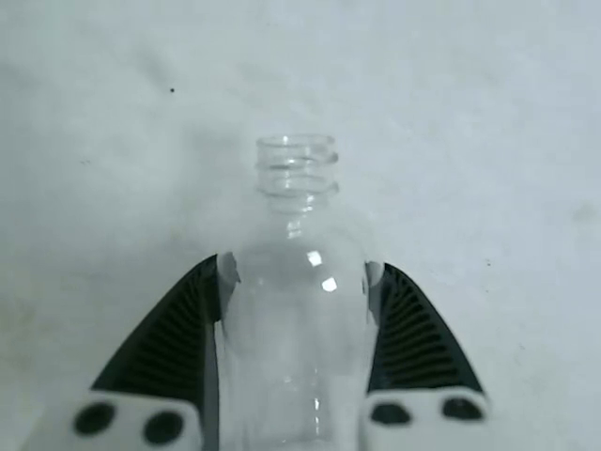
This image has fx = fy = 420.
Q1. How far would I have to move to get from the spot at 169,422 to the spot at 63,79 in a straight line in cm? Answer in JSON.
A1. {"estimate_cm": 12.0}

Q2. Is distance camera to the spot at 383,81 smaller than 10 cm? Answer in JSON.
A2. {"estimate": false}

Q3. The spot at 447,422 is how far from the camera in cm? Answer in JSON.
A3. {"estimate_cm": 7.3}

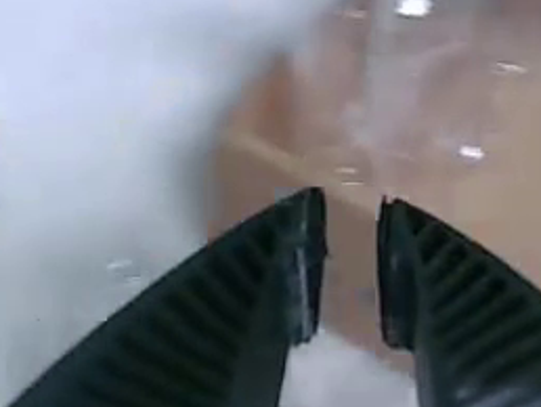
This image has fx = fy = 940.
Q4. How far would I have to move to get from the spot at 156,11 to the spot at 133,198 in a straight line in cm? Answer in JSON.
A4. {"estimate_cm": 7.9}

Q5. Is distance camera to the spot at 49,403 smaller than 4 cm? Answer in JSON.
A5. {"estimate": false}

Q6. The spot at 133,198 is how far from the camera in cm? Answer in JSON.
A6. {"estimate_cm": 26.4}

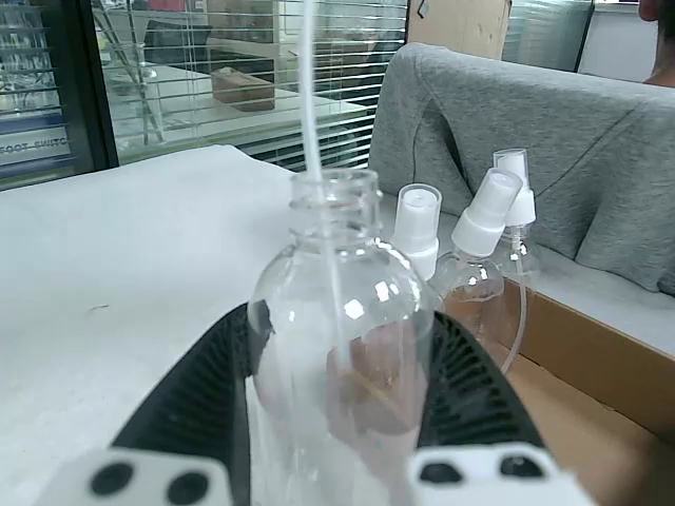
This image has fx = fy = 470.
Q7. How far would I have to move to get from the spot at 107,119 to the bottle @ 339,316 in a straight line in cm? Answer in JSON.
A7. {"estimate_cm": 64.9}

Q8. Is distance camera to the spot at 427,167 smaller than 70 cm? Answer in JSON.
A8. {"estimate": true}

Q9. The spot at 500,383 is how far from the camera in cm? Answer in JSON.
A9. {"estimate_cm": 9.6}

